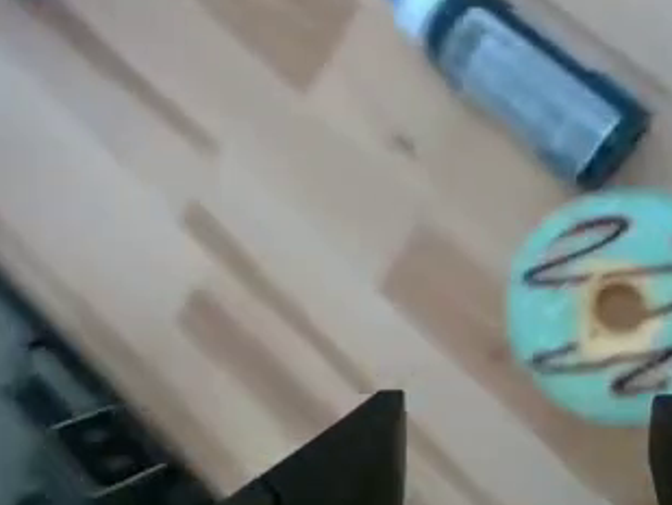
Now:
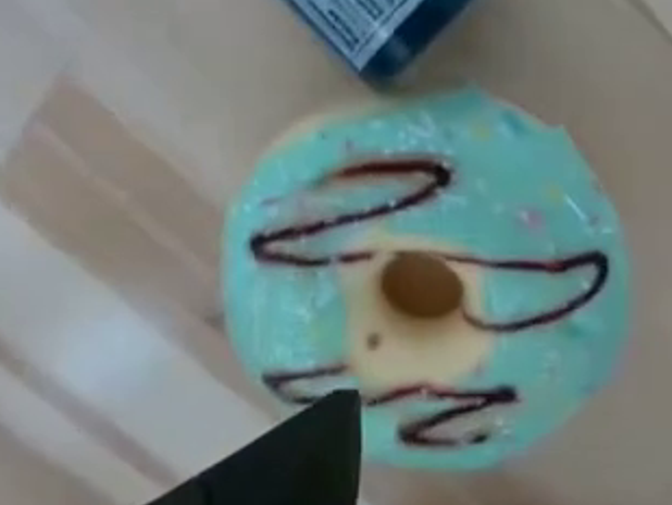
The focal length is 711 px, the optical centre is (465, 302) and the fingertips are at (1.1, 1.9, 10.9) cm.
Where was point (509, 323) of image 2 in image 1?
[669, 304]
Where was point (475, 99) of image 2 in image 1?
[641, 189]
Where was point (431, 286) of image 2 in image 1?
[624, 298]
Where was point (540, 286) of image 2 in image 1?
out of view
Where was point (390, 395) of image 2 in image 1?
[604, 363]
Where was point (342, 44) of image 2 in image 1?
[567, 168]
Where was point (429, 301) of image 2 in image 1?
[623, 320]
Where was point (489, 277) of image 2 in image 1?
[655, 280]
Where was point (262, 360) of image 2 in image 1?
[532, 345]
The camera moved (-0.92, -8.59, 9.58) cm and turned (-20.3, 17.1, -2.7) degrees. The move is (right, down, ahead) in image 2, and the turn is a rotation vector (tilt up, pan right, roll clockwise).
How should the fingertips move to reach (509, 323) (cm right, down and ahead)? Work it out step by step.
Match in image 1: (669, 304)
Lens distortion: small
Without the rotation = (669, 304) rotated by (20.3, -17.1, 2.7) degrees = (461, 50)
Disparity in y = 50 - 323 = -273 px
Pixels from centre = 50 - 302 = -252 px
Depth = (focal length * move down - pixels from centre * move ahead) / disparity = (711 * (-8.59) - (-252) * 9.58) / (-273) = (-6107.49 - (-2414.16)) / (-273) = -3693.33 / (-273) = 13.5 cm
Right of the camera = (x - centre x) * depth / focal length = (509 - 465) * 13.5 / 711 = 0.8 cm
Down from the camera = (y - centre y) * depth / focal length = (323 - 302) * 13.5 / 711 = 0.4 cm
From the fingertips = (right, down, depth) - fingertips = (0.8, 0.4, 13.5) - (1.1, 1.9, 10.9) = (-0.3, -1.5, 2.6) cm
Between the fingers? no
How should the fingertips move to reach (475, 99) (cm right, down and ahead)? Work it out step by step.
Match in image 1: (641, 189)
Lens distortion: small
Without the rotation = (641, 189) rotated by (20.3, -17.1, 2.7) degrees = (443, -86)
Disparity in y = -86 - 99 = -185 px
Pixels from centre = -86 - 302 = -388 px
Depth = (focal length * move down - pixels from centre * move ahead) / disparity = (711 * (-8.59) - (-388) * 9.58) / (-185) = (-6107.49 - (-3717.04)) / (-185) = -2390.45 / (-185) = 12.9 cm
Right of the camera = (x - centre x) * depth / focal length = (475 - 465) * 12.9 / 711 = 0.2 cm
Down from the camera = (y - centre y) * depth / focal length = (99 - 302) * 12.9 / 711 = -3.7 cm
From the fingertips = (right, down, depth) - fingertips = (0.2, -3.7, 12.9) - (1.1, 1.9, 10.9) = (-0.9, -5.6, 2.0) cm
Between the fingers? no
